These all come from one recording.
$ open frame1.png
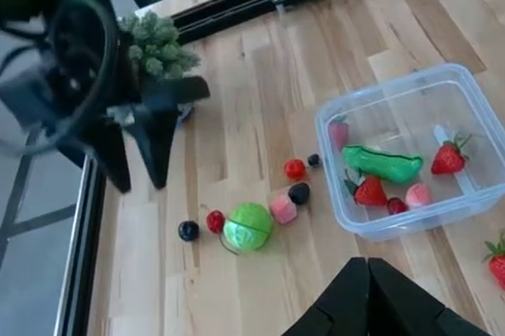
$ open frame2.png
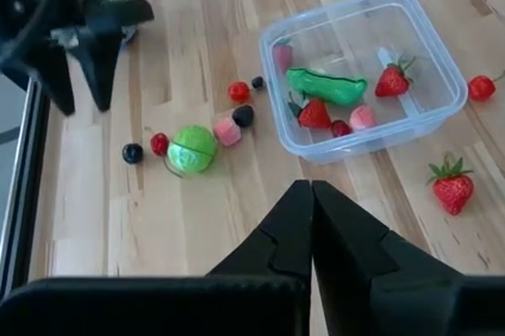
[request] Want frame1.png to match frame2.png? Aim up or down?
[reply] down
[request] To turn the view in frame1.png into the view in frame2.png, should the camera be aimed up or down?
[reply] down
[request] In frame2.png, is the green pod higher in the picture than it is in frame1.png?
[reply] yes
